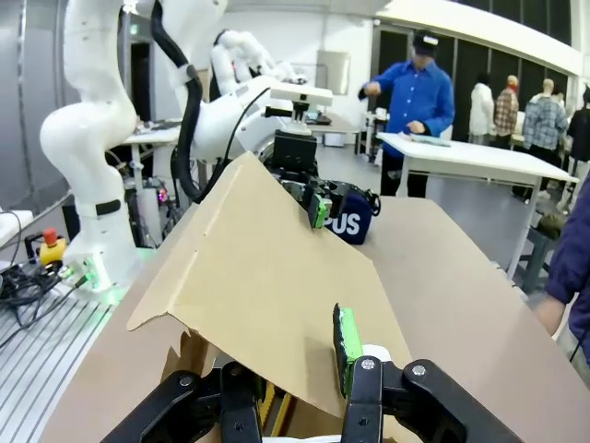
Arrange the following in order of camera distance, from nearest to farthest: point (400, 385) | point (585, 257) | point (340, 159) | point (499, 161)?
point (400, 385)
point (585, 257)
point (499, 161)
point (340, 159)

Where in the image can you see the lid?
[259, 278]

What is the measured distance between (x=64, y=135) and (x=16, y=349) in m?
0.41

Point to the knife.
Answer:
[266,409]

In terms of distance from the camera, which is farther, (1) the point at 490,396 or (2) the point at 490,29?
(2) the point at 490,29

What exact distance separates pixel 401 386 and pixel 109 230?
2.150 ft

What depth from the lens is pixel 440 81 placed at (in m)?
1.78

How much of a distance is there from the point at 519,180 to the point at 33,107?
412.6 cm

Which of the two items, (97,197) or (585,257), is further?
(97,197)

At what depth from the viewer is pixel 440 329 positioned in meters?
0.39

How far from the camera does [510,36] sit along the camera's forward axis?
4837 millimetres

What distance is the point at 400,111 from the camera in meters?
1.95

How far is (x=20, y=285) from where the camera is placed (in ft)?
1.92

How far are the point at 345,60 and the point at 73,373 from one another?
597.0cm

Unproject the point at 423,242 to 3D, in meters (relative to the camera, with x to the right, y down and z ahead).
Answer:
(0.245, 0.023, 0.612)

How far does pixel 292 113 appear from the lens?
0.41m

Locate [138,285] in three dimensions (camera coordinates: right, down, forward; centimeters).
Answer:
(-23.2, 8.1, 45.5)

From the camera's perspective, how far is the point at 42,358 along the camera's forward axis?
44.8 cm

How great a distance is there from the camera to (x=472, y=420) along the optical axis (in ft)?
0.27
